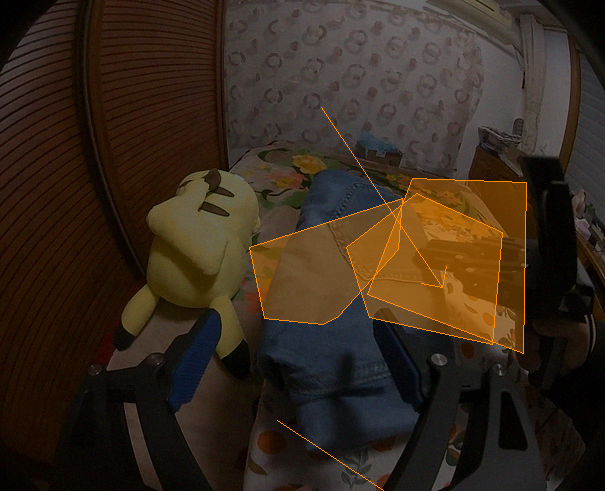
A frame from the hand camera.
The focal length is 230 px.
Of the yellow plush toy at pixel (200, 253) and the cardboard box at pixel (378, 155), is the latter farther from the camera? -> yes
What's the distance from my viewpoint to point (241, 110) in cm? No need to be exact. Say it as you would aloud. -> one hundred sixty-eight centimetres
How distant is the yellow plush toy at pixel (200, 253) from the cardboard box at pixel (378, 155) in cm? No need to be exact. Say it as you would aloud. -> one hundred fifty-nine centimetres
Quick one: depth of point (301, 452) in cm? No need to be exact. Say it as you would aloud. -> twelve centimetres
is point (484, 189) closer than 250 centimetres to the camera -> yes
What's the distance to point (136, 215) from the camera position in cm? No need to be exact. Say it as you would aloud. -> fifty-three centimetres
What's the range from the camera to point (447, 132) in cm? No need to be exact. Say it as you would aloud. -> one hundred forty-eight centimetres
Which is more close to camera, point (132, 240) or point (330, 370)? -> point (330, 370)
